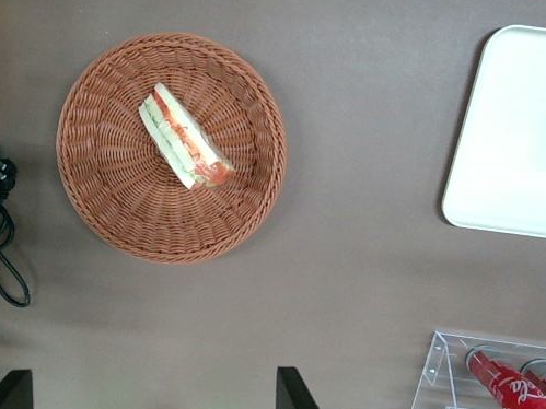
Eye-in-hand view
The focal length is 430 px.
[request] I'm curious how wide the basket at 103,187 is. Report lengths in cm. Return JSON.
[reply] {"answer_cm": 29.1}
[request] Next, the distance between the sandwich at 184,138 and the basket at 103,187. Report lengths in cm. Return JSON.
[reply] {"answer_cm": 17.0}
[request] Need the farther of the sandwich at 184,138 and the basket at 103,187 from the camera. Return JSON.
[reply] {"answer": "basket"}
